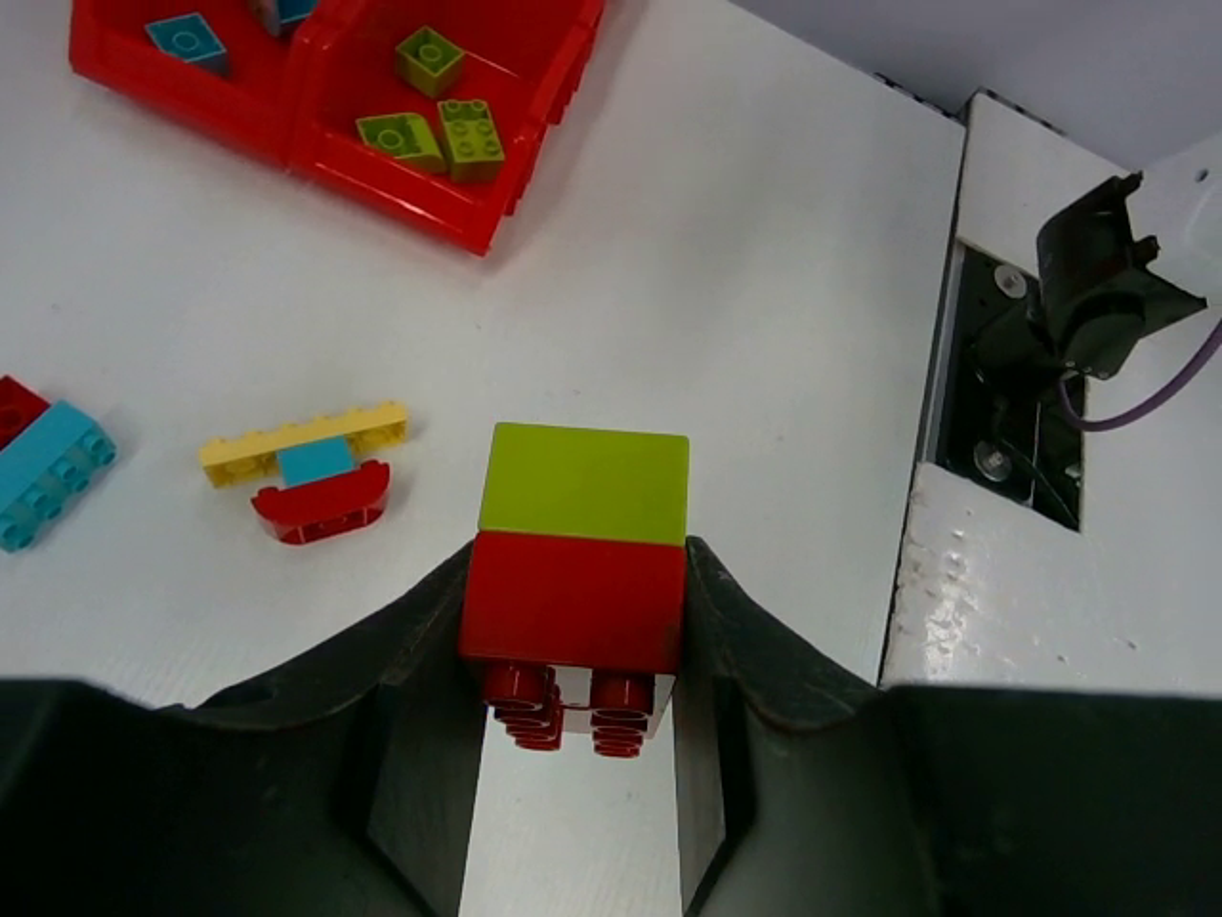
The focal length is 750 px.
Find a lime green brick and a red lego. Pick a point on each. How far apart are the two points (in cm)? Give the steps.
Lime green brick: at (608, 486), depth ≈ 11.3 cm
Red lego: at (308, 514), depth ≈ 33.9 cm
Offset in the image plane ≈ 13.6 cm
Depth offset = 33.9 - 11.3 = 22.6 cm
Distance = sqrt(offset in the image plane^2 + depth offset^2) = sqrt(13.6^2 + 22.6^2) = 26.4 cm
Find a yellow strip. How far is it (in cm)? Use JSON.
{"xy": [239, 459], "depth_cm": 34.1}
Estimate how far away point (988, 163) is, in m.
0.621
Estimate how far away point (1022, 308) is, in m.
0.483
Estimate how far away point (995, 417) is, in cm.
51.4
